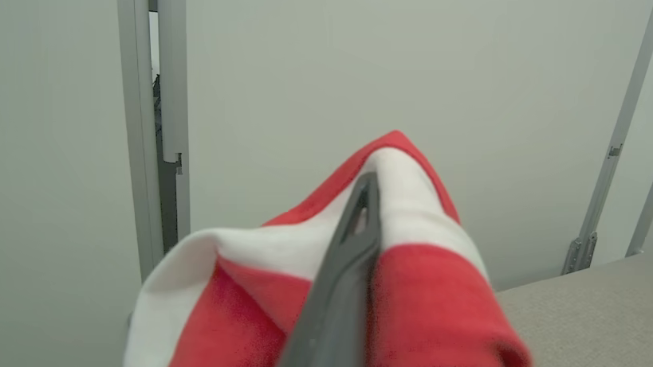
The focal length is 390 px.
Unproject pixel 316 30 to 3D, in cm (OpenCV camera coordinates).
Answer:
(-1.5, -21.6, 54.8)

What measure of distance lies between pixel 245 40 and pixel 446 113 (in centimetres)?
35.1

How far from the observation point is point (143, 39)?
51.0 centimetres

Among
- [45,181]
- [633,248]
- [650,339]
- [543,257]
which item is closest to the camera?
[650,339]

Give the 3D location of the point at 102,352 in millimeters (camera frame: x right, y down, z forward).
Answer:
(-352, 267, 676)

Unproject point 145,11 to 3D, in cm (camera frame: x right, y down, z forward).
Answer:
(-22.0, -21.1, 49.8)

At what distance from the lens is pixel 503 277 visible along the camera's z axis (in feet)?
3.096

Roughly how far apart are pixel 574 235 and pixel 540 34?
57.2 cm

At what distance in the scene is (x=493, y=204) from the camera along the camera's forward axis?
0.809 meters

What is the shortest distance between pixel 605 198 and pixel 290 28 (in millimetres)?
827

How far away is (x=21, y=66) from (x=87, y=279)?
303 mm

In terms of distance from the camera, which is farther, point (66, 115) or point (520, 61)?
point (520, 61)

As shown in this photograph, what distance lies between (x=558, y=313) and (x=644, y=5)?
676 millimetres

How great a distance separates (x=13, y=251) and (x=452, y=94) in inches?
26.67

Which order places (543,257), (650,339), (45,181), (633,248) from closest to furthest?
(650,339) → (45,181) → (633,248) → (543,257)

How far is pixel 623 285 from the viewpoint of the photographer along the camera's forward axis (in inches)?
22.23

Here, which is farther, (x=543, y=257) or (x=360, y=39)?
(x=543, y=257)

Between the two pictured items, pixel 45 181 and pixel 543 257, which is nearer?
pixel 45 181

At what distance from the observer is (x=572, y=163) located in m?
0.827

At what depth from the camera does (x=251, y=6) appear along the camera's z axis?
0.514m

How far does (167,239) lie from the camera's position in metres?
0.633

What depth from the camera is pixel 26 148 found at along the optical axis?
0.518 meters

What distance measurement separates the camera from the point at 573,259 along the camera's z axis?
0.946 m
